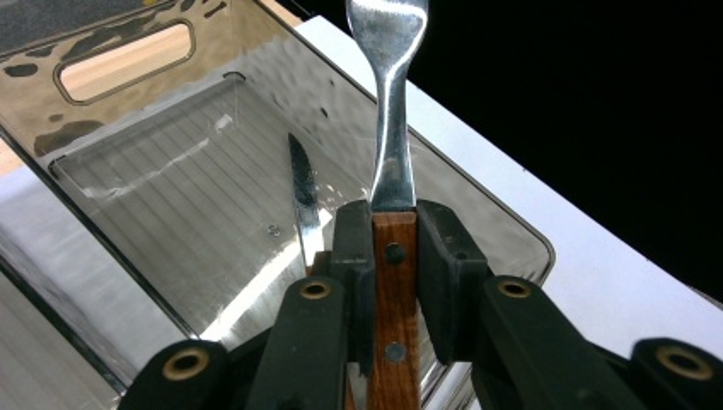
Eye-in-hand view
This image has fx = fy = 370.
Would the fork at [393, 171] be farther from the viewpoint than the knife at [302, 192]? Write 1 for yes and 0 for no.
0
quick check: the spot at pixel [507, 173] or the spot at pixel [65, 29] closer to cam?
spot at pixel [65, 29]
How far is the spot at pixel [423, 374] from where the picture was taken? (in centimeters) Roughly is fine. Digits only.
22
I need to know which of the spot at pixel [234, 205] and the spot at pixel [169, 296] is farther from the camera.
spot at pixel [234, 205]
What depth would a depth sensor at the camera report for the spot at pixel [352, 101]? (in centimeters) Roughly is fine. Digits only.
24
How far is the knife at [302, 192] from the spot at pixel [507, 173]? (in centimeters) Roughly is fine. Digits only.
18
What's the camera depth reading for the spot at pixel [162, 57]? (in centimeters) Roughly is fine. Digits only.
24
